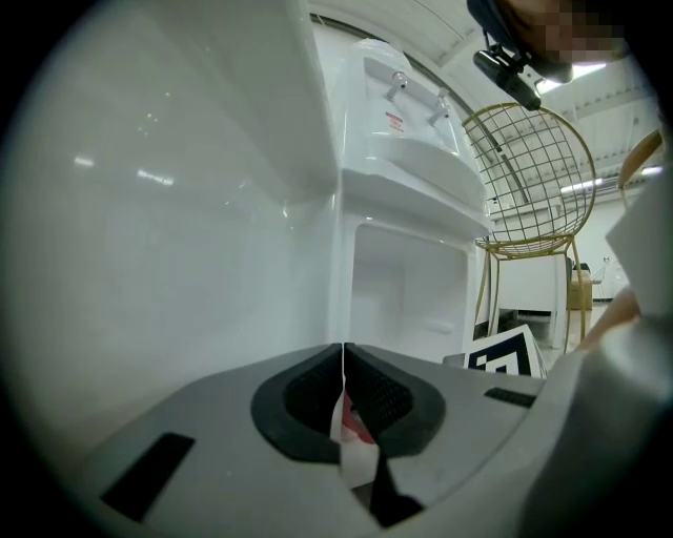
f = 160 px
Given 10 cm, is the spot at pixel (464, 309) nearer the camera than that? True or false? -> False.
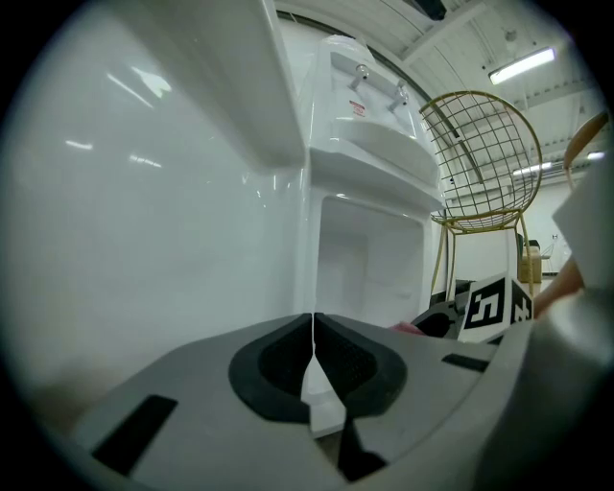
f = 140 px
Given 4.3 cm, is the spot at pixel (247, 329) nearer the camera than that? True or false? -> False.
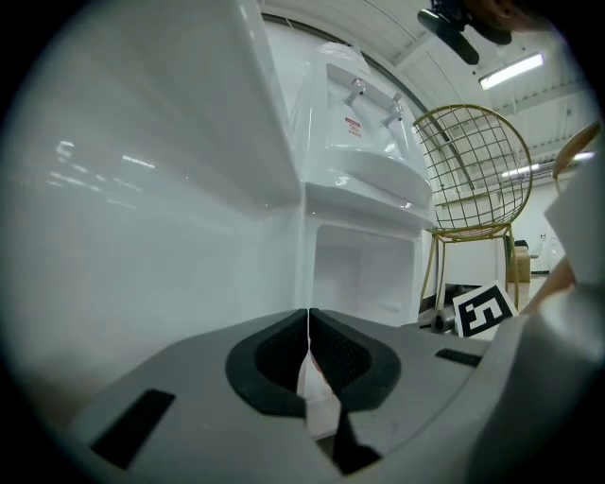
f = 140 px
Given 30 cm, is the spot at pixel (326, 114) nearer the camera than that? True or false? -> True.
